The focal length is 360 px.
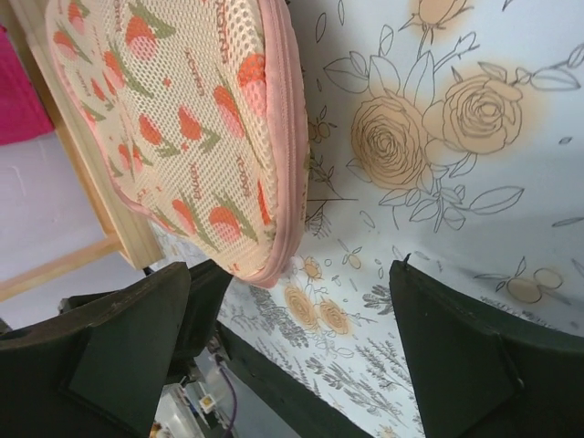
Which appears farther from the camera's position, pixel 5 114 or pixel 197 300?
pixel 5 114

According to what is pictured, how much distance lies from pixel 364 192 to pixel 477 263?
0.195 feet

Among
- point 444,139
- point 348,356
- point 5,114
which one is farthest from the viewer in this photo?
point 5,114

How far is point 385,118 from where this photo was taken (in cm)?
14.7

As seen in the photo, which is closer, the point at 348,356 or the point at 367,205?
the point at 367,205

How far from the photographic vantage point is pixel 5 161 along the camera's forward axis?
26.63 inches

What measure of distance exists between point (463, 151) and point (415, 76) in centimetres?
3.2

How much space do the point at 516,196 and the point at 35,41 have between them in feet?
1.879

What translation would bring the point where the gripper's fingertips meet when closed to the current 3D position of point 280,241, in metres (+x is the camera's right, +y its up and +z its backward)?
(-0.004, 0.011, -0.013)

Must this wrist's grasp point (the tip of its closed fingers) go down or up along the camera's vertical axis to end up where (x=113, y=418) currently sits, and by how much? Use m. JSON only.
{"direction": "down", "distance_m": 0.029}

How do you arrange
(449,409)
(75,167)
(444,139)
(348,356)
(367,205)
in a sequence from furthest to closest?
(75,167)
(348,356)
(367,205)
(444,139)
(449,409)

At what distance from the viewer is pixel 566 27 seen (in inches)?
3.62

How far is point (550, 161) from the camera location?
0.352 feet

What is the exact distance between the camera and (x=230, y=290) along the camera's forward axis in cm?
41.0

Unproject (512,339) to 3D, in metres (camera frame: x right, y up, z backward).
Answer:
(0.043, -0.023, -0.070)

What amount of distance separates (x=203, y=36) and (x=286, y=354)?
0.976 feet

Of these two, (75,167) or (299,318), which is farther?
(75,167)

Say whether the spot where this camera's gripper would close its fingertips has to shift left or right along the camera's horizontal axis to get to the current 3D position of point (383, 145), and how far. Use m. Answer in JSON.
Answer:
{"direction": "right", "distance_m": 0.041}

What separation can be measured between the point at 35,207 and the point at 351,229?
76.1 cm

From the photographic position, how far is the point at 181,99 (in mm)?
183

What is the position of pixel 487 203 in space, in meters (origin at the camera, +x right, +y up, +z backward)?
(0.070, 0.007, -0.128)

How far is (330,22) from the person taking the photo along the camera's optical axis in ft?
0.485

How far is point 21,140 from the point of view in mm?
651

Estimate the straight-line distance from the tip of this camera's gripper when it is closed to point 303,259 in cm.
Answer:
10.1

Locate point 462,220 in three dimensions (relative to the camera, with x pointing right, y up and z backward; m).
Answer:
(0.067, 0.001, -0.140)

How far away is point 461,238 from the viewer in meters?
0.144

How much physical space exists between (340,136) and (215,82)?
62 millimetres
